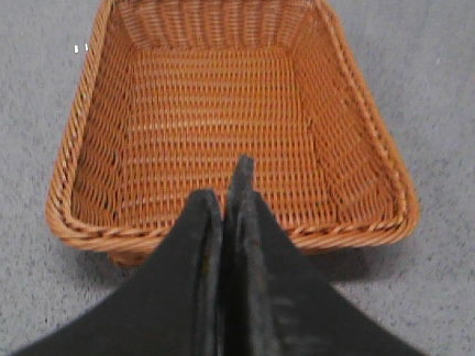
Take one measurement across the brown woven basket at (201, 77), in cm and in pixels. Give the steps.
Physical size ~ 24.2 cm
Edge pixels: (65, 131), (378, 111)
Size in the image = sqrt((378 - 65)**2 + (131 - 111)**2) = 314 px
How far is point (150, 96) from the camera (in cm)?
52.8
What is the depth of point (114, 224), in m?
0.400
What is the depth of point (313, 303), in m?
0.074
